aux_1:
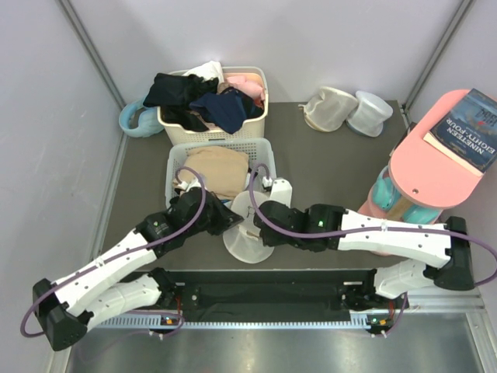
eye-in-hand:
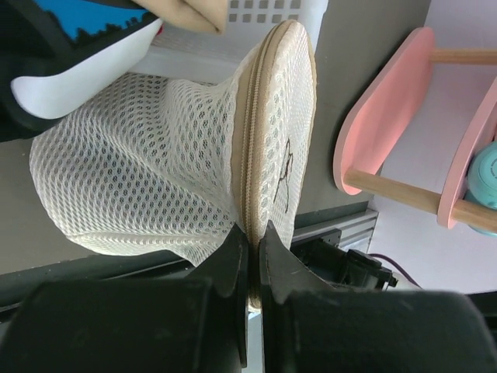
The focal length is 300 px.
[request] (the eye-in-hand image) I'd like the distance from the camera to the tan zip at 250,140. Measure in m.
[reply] The tan zip at 250,140 sits about 0.115 m away.
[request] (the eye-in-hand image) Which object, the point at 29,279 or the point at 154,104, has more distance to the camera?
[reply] I think the point at 29,279.
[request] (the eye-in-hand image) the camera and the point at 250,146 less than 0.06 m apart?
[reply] no
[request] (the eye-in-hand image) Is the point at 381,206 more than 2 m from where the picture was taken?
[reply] no
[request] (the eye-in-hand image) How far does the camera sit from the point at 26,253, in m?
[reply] Estimated at 0.230 m.
